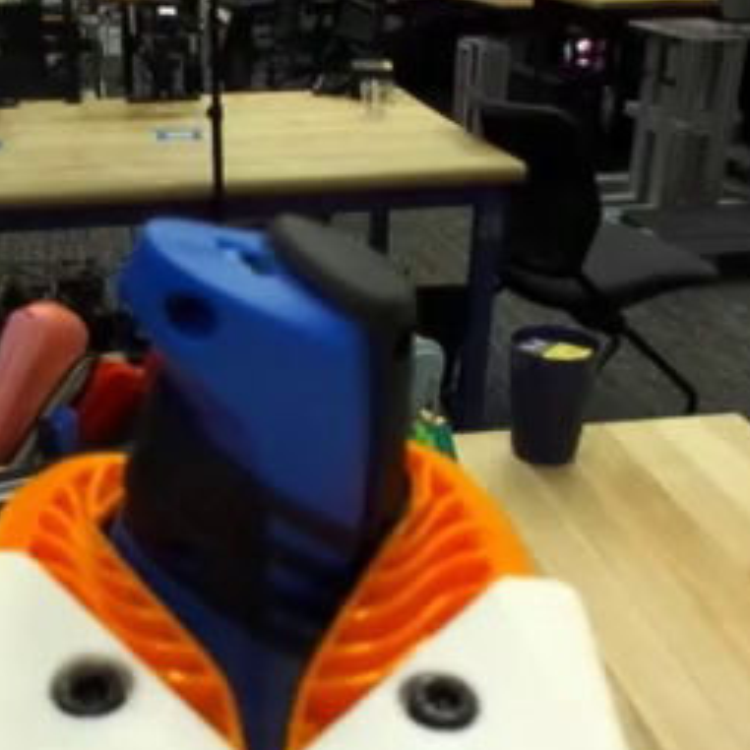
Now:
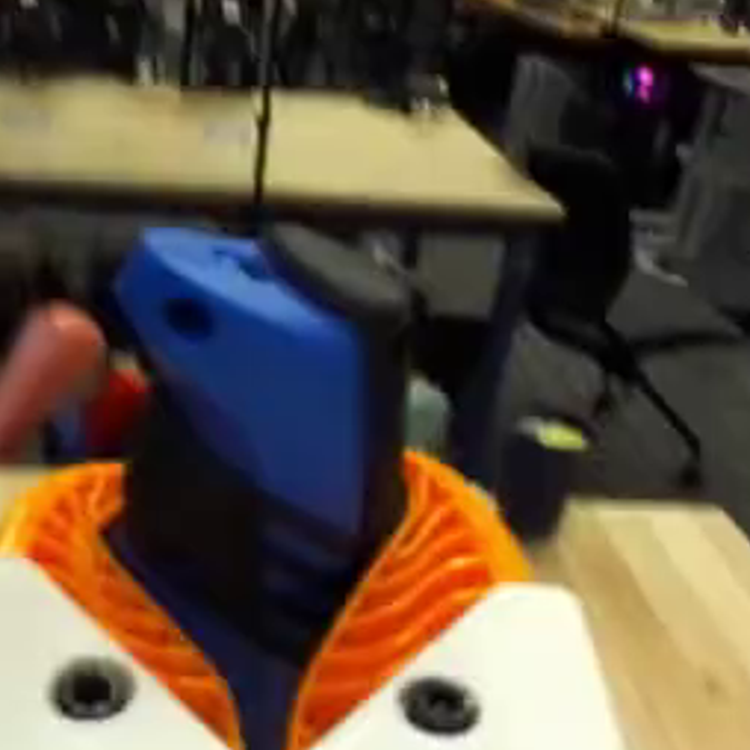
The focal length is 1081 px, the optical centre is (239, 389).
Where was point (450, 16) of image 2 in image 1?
[384, 7]
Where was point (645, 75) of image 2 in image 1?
[583, 43]
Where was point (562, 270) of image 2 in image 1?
[532, 228]
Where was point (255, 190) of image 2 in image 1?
[215, 186]
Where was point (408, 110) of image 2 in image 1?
[357, 94]
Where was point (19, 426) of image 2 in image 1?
[11, 424]
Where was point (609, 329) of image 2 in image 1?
[587, 282]
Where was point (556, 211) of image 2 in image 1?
[518, 169]
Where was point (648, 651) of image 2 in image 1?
[692, 554]
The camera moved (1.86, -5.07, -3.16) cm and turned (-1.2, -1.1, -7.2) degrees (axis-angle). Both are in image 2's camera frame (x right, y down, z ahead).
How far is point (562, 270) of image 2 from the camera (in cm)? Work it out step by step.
In image 1: (532, 228)
Lens distortion: small
Corrected for the turn = (532, 228) rotated by (1.2, 1.1, 7.2) degrees = (575, 244)
Shift in y = 244 - 270 = -26 px
Pixels from centre = 244 - 389 = -145 px
Depth = (focal length * move down - pixels from centre * move ahead) / shift = (1081 * (-5.07) - (-145) * (-3.16)) / (-26) = (-5480.67 - 458.2) / (-26) = -5938.87 / (-26) = 228.4 cm
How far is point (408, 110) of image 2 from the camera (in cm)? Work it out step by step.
In image 1: (357, 94)
Lens distortion: small
Corrected for the turn = (357, 94) rotated by (1.2, 1.1, 7.2) degrees = (417, 87)
Shift in y = 87 - 110 = -23 px
Pixels from centre = 87 - 389 = -302 px
Depth = (focal length * move down - pixels from centre * move ahead) / shift = (1081 * (-5.07) - (-302) * (-3.16)) / (-23) = (-5480.67 - 954.32) / (-23) = -6434.99 / (-23) = 279.8 cm
